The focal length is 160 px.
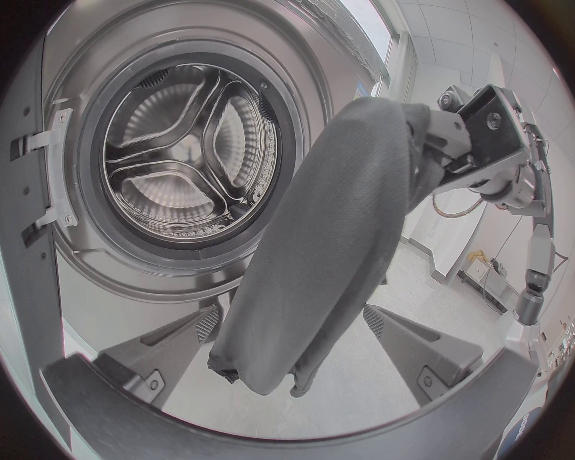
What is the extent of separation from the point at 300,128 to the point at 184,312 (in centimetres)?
38.7

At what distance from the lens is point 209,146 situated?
0.376 m

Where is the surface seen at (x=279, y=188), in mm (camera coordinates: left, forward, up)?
(13, 287, 77)

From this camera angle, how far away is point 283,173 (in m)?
0.276

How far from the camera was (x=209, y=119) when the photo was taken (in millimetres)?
336

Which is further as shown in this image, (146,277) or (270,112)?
(270,112)

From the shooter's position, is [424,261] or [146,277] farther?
[424,261]

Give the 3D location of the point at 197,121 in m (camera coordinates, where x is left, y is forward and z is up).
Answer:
(0.232, 0.320, 0.281)

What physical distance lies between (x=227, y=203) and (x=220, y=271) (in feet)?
1.029

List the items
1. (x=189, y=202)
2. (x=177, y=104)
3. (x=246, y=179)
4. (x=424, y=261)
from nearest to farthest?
(x=177, y=104), (x=189, y=202), (x=246, y=179), (x=424, y=261)

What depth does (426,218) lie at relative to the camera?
5.750 feet

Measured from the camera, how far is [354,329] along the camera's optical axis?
53.5cm

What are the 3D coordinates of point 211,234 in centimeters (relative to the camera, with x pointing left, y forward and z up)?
(15.1, 29.5, -1.0)

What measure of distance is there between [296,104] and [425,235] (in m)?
2.621

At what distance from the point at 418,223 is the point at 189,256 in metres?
2.651

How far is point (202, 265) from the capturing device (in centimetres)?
23.3

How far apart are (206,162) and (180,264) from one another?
31.9 centimetres

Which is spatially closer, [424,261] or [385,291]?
[385,291]

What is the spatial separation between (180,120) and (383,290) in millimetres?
1197

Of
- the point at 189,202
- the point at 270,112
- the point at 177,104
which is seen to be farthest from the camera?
the point at 189,202

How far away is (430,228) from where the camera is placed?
1748 mm

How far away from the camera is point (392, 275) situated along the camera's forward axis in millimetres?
1014

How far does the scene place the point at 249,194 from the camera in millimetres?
549
